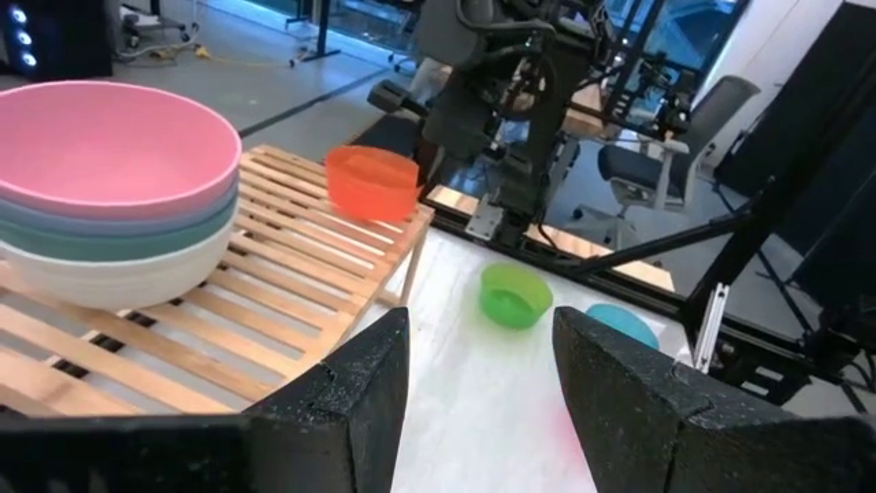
### Please work out how wide the green bowl located at [515, 296] is. Measure in centimetres.
11.7 cm

### Looking at this photo, is the orange bowl located at [370, 173] or the green bowl located at [515, 296] farther from where the picture was taken?
the green bowl

